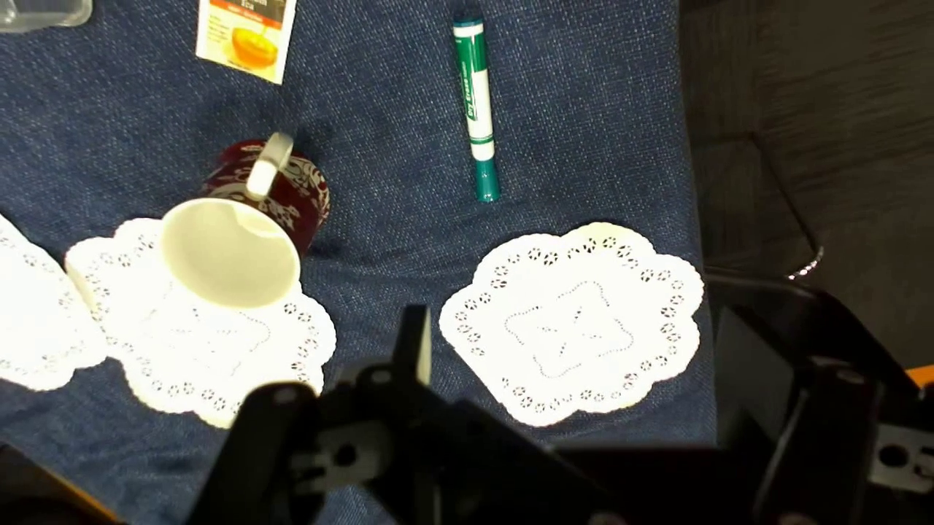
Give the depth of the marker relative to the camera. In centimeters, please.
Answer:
33.9 centimetres
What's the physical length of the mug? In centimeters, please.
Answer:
12.5 centimetres
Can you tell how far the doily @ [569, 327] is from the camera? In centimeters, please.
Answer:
51.5 centimetres
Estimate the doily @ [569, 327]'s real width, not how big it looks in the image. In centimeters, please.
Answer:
23.8 centimetres
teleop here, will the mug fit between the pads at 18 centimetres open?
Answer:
yep
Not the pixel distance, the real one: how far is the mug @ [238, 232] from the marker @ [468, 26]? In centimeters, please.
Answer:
22.3 centimetres
